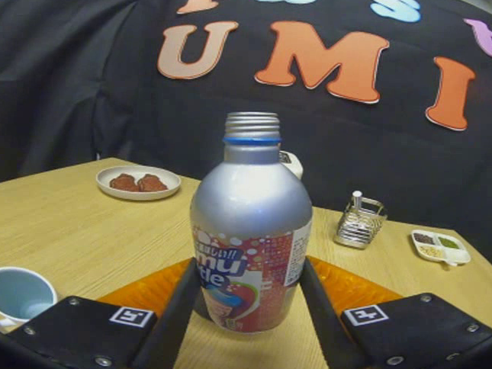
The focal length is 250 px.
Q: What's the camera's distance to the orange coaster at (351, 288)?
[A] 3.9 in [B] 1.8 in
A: A
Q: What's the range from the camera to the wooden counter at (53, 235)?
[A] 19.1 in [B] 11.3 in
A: B
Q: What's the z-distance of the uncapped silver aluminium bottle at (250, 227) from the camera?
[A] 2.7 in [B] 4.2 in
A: B
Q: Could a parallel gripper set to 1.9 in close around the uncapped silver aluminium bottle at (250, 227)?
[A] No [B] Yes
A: A
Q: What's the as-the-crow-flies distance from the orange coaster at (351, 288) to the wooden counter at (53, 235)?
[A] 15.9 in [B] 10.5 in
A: A
